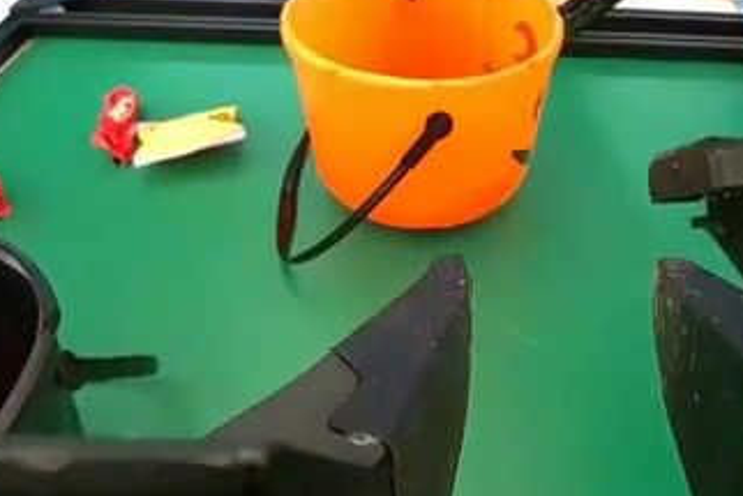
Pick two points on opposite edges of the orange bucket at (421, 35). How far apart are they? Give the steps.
True size ≈ 14.8 cm
Edges: (301, 93), (545, 93)
Size in pixels = 545 - 301 = 244 px
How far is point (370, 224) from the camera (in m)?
0.515
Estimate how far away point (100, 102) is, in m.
0.620
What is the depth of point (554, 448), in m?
0.386
